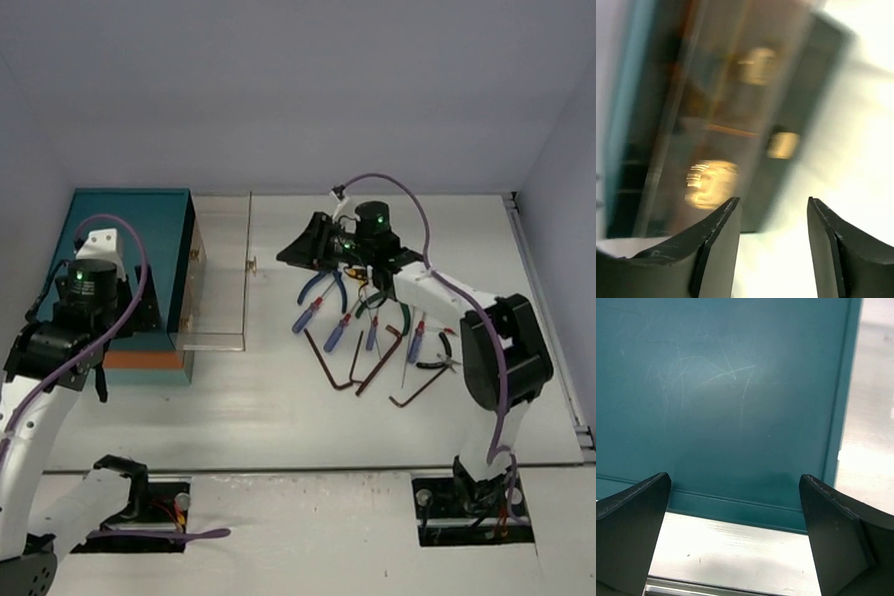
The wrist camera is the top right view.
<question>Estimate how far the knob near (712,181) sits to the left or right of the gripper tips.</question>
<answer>Roughly 3.2 inches left.</answer>
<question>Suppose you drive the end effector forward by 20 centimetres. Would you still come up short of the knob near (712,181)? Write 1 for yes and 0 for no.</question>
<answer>0</answer>
